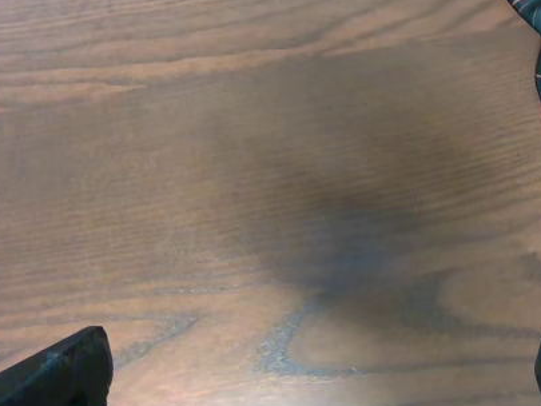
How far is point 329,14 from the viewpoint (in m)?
0.351

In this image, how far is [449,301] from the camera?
10.13 inches

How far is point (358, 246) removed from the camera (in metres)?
0.278

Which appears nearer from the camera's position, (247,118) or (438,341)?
(438,341)

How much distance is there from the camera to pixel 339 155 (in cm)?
30.3

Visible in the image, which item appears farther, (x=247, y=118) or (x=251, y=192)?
(x=247, y=118)

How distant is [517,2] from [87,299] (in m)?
0.387

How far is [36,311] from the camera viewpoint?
0.956 feet

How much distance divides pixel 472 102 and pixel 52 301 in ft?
1.042

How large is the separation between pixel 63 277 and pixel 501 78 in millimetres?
339

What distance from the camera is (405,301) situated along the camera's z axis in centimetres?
26.1

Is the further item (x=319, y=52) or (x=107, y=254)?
(x=319, y=52)

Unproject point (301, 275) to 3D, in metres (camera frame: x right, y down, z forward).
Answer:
(0.020, 0.046, 0.276)

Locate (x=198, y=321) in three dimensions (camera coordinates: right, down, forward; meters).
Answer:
(-0.044, 0.073, 0.275)

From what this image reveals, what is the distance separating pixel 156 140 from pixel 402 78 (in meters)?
0.189

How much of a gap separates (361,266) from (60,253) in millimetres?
199

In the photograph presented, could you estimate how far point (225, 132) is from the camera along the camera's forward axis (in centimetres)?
32.2

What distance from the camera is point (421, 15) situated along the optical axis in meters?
0.339

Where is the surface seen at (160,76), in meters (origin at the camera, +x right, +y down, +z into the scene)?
(-0.084, -0.098, 0.348)

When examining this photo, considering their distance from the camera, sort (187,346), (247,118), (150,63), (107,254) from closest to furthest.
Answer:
(187,346), (107,254), (247,118), (150,63)

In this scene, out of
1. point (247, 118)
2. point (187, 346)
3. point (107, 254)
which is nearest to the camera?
point (187, 346)

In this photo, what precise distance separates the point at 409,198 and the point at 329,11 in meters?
0.175

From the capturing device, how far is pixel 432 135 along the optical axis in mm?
299
